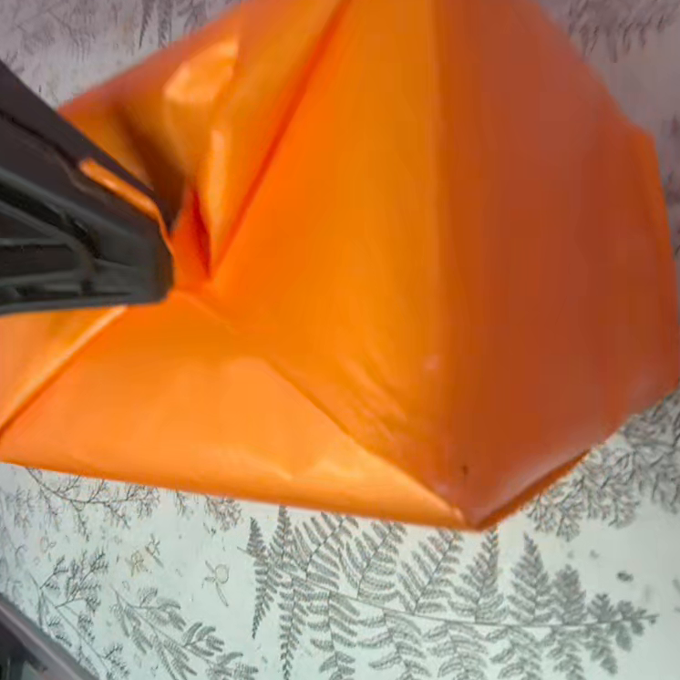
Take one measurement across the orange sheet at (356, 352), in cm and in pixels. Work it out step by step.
Real size: about 9.1 cm
Opposite edges: (158, 52), (472, 527)
Size in pixels = sqrt((472 - 158)^2 + (527 - 52)^2) = 569 px
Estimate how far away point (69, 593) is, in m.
0.37
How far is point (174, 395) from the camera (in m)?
0.11
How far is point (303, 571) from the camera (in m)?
0.26
